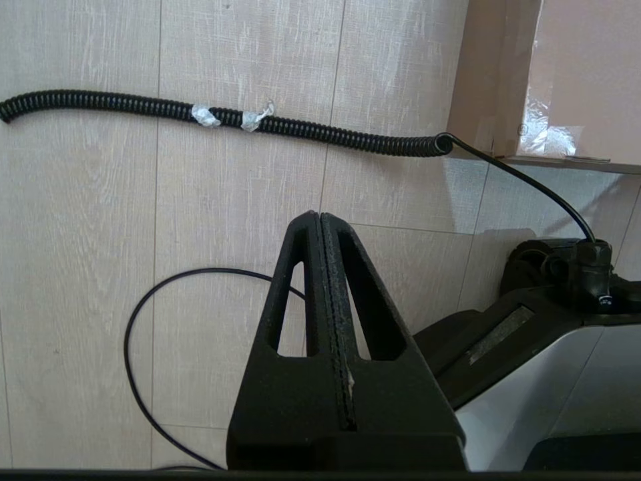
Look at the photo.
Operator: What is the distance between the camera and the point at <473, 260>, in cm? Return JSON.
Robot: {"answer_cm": 56.0}
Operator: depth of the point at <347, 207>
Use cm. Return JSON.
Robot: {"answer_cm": 52.8}
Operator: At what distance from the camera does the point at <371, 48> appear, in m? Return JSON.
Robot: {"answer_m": 0.489}
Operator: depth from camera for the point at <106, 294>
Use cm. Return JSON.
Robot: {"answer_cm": 52.4}
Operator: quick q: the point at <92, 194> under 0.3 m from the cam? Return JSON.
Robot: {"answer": false}
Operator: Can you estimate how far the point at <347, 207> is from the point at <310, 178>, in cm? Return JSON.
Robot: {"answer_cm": 5.7}
